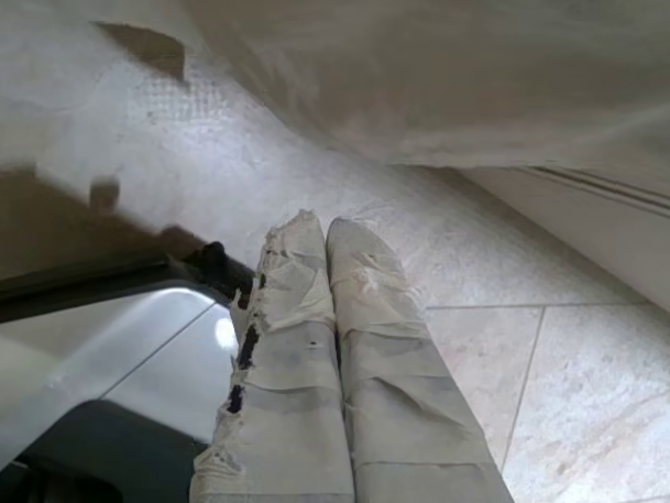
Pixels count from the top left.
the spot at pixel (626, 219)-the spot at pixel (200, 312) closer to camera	The spot at pixel (200, 312)
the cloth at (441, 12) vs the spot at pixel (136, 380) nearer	The cloth at (441, 12)
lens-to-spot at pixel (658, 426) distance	1.10 m
